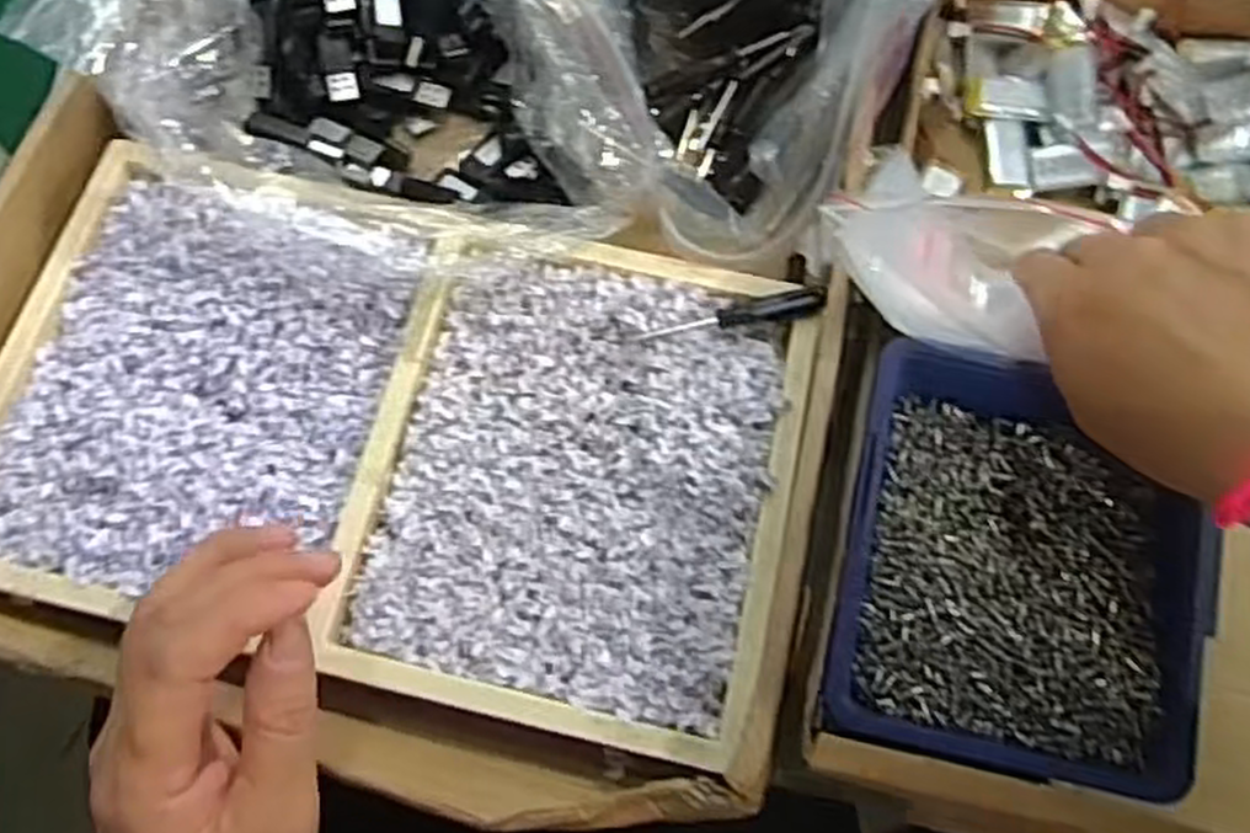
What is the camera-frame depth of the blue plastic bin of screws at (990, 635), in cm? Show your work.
Edges: (1040, 366), (964, 765)
Actual span across the view ≈ 14.6 cm
Span in the image = √((1040 - 964)² + (765 - 366)²) = 406 px
Focal length ≈ 980 px
Distance = focal length × actual span / span in the image = 980 × 14.6 / 406 = 35.2 cm
